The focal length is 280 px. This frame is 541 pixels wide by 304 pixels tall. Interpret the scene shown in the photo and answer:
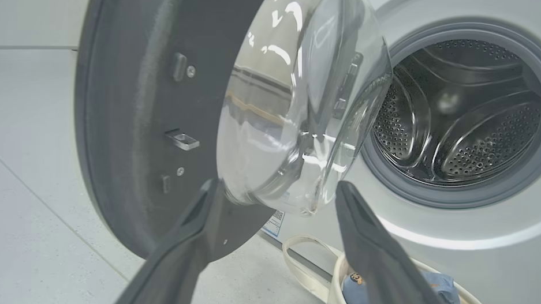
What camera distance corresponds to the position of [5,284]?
565mm

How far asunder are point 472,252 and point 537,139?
0.233 meters

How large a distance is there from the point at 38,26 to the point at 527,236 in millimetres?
2176

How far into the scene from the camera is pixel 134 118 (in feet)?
0.521

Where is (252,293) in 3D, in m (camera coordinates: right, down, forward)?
(-0.042, 0.333, 0.656)

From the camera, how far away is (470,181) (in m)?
0.497

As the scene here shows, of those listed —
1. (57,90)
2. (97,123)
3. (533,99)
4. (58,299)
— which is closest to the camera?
(97,123)

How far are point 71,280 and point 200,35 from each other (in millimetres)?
676

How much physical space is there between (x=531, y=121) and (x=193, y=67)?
0.521 metres

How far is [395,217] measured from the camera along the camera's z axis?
1.930 feet

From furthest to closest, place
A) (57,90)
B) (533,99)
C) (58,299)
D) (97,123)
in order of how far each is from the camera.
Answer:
(57,90) > (58,299) > (533,99) > (97,123)

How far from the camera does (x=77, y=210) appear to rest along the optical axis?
776 millimetres

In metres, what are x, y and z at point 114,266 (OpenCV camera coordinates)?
(-0.357, 0.263, 0.656)

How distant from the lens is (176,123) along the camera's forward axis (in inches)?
7.12

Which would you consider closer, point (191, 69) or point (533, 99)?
point (191, 69)

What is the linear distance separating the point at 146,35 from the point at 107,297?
0.633 m

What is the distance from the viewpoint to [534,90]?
15.81 inches

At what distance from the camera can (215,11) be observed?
17.0 centimetres

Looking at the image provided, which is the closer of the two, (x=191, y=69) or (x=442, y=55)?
(x=191, y=69)

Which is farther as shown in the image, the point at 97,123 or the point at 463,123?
the point at 463,123

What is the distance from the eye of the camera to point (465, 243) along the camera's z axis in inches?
20.29

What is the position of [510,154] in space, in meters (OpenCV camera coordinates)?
(0.405, 0.005, 0.446)

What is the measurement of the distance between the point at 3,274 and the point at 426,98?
2.997ft
